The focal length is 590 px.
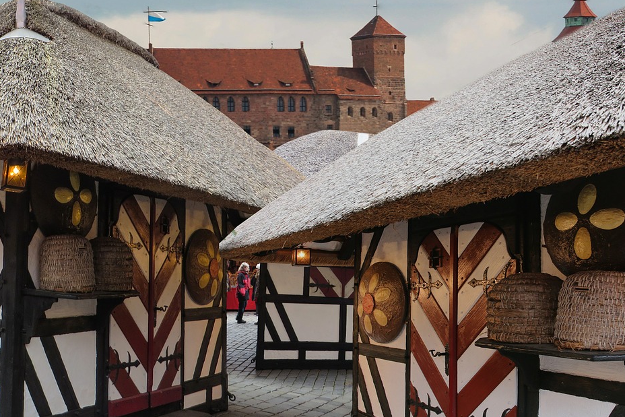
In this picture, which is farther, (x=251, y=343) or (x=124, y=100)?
(x=251, y=343)

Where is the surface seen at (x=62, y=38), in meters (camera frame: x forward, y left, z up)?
(5.72, 2.48, 1.69)

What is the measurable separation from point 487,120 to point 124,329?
3.62 metres

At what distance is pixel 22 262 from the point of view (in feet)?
14.4

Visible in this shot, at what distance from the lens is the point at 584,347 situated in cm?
283

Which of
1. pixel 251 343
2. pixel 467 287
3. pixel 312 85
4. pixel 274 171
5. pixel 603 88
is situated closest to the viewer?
pixel 603 88

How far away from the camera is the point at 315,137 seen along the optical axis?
12484mm

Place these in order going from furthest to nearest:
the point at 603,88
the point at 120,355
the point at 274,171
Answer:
the point at 274,171 > the point at 120,355 > the point at 603,88

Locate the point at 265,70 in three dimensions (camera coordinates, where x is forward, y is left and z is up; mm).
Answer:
(48151, 3902, 11285)

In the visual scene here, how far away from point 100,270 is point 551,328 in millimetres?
3342

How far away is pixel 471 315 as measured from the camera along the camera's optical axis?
4168mm

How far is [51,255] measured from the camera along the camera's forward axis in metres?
4.40

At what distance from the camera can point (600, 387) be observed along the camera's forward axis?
10.4 ft

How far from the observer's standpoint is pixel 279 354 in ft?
29.7

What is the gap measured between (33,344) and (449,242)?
3254 mm

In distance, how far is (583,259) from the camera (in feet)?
10.5

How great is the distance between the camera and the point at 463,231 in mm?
4327

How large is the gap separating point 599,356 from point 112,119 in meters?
4.01

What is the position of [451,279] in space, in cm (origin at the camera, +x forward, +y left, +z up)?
(436, -100, -51)

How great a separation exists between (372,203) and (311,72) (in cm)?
4607

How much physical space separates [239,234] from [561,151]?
323cm

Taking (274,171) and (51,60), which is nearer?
(51,60)
